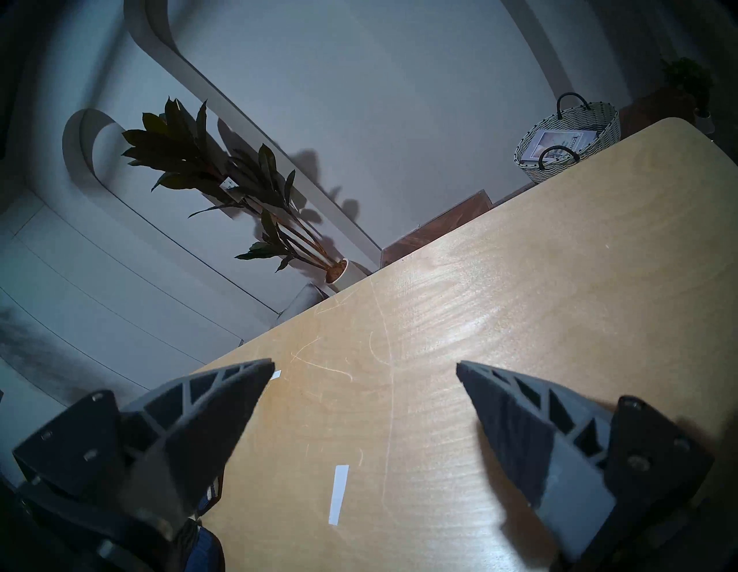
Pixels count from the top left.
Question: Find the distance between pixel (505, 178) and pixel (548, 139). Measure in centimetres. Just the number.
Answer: 47.8

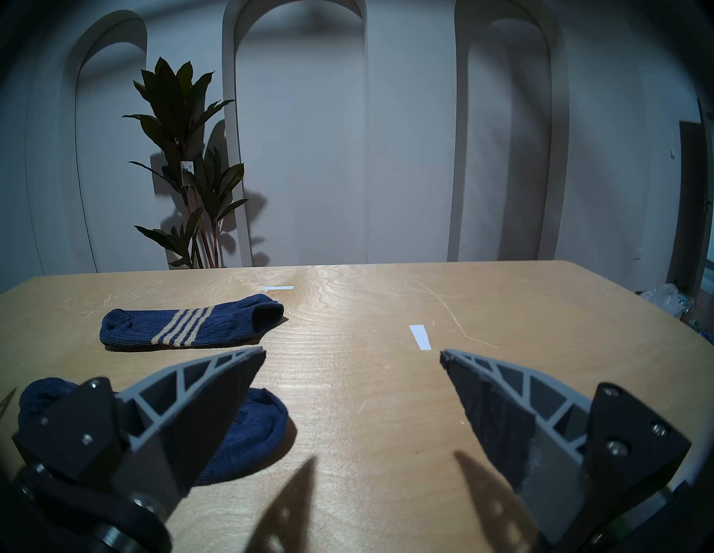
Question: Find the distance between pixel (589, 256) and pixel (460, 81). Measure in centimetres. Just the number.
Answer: 151.5

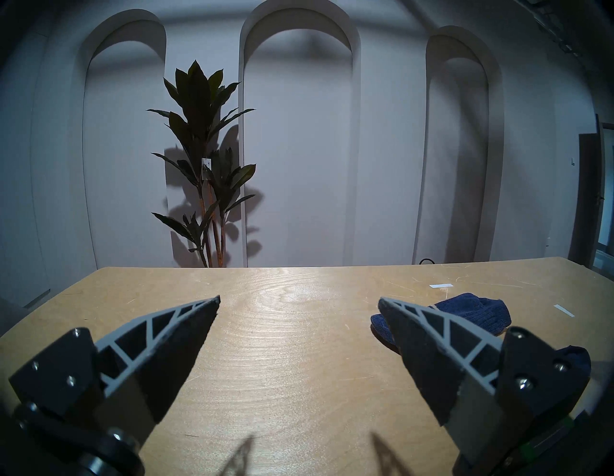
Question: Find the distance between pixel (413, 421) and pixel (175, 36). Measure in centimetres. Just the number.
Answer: 204.1

